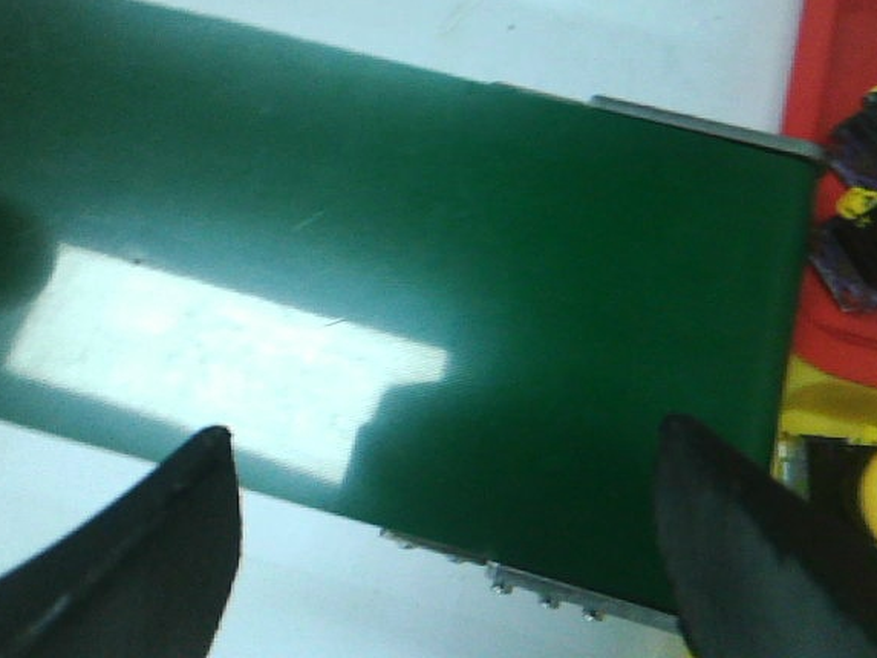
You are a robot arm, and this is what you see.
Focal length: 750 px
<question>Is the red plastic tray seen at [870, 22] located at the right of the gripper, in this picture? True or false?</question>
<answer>True.</answer>
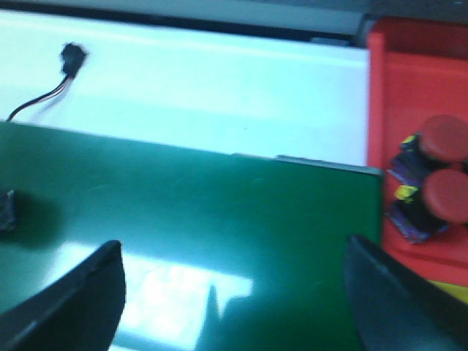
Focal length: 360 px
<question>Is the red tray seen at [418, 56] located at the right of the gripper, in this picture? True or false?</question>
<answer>True.</answer>
